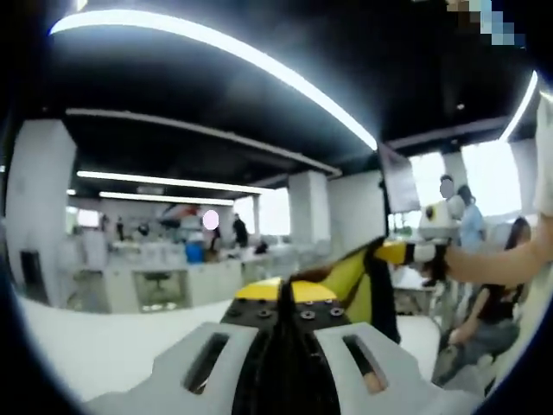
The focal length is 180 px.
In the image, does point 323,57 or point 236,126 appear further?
point 236,126

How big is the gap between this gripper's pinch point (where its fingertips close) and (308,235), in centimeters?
455.0

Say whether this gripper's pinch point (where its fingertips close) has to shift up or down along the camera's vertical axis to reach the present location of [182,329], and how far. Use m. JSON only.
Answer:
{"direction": "down", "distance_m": 0.557}

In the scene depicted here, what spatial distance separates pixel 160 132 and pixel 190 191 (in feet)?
13.418

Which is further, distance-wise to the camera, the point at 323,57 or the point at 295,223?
the point at 295,223

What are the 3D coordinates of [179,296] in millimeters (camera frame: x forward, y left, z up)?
(2458, 1771, -1600)

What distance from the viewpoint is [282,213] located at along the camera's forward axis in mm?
6565

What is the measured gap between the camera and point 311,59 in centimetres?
166.5

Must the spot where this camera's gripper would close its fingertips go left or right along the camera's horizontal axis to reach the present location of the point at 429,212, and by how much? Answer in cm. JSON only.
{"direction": "right", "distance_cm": 24.6}

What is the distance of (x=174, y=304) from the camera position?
2.225 metres

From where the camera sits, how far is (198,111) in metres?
2.331

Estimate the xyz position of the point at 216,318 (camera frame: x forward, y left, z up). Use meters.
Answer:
(0.799, 0.361, -0.623)

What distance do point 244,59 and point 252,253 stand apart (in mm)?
2919

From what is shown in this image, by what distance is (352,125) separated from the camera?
236.2 cm

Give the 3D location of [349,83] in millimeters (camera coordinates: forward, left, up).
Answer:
(2056, -920, 1663)

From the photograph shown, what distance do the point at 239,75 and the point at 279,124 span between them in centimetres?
131.5

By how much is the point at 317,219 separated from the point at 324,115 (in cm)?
261.0

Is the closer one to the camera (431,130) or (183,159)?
(431,130)

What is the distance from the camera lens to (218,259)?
7.960ft

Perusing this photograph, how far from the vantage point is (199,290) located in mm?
2048

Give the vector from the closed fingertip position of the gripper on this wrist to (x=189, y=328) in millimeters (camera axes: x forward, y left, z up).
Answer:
(522, 451, -559)

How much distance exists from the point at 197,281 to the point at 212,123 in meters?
2.470

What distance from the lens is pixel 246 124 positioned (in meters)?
2.973

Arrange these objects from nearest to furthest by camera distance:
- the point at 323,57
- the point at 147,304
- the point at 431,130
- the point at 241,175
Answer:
the point at 323,57
the point at 147,304
the point at 431,130
the point at 241,175

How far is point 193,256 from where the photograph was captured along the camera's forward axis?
2220 millimetres

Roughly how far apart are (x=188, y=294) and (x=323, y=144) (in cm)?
387.0

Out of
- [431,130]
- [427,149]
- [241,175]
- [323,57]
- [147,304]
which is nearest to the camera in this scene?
[323,57]
